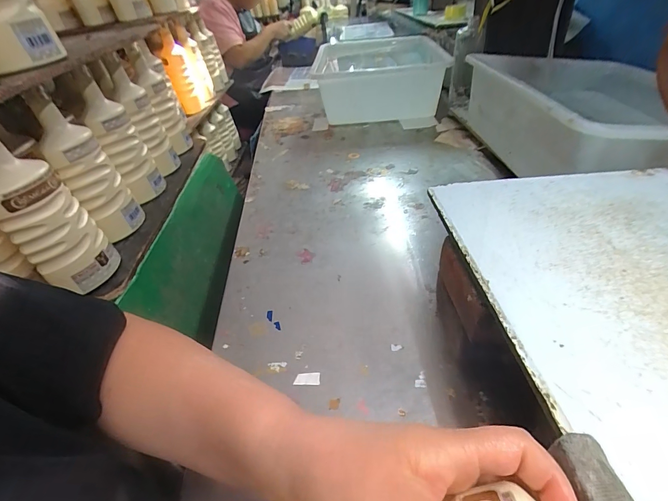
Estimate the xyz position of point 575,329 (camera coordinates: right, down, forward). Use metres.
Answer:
(0.188, 0.062, 0.264)

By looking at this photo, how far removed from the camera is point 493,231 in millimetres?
372

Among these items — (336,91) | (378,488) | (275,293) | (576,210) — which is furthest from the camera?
(336,91)

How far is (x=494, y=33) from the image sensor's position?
3.026ft

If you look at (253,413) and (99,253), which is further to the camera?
(99,253)

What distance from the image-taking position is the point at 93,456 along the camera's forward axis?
227 millimetres

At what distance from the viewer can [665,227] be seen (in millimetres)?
353

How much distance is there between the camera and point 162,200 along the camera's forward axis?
69.6 cm

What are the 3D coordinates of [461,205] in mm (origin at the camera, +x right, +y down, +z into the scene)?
(156, -54, 418)

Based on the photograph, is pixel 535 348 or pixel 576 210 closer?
pixel 535 348

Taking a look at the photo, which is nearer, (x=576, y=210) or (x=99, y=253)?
(x=576, y=210)

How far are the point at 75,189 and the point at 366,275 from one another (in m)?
0.451

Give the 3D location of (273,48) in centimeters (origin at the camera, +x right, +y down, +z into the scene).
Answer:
(-20.1, -67.5, 117.1)

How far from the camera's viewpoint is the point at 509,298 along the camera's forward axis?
0.297m

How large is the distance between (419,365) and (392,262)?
0.176 metres

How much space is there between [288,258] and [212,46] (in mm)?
771

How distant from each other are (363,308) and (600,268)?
0.851 feet

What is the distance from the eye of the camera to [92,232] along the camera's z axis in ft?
1.635

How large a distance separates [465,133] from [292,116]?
46.2cm

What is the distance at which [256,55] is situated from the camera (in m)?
1.191

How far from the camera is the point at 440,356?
39.5 cm

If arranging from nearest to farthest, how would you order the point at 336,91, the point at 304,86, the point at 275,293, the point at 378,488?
the point at 378,488 < the point at 275,293 < the point at 336,91 < the point at 304,86

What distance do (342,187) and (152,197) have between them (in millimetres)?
378
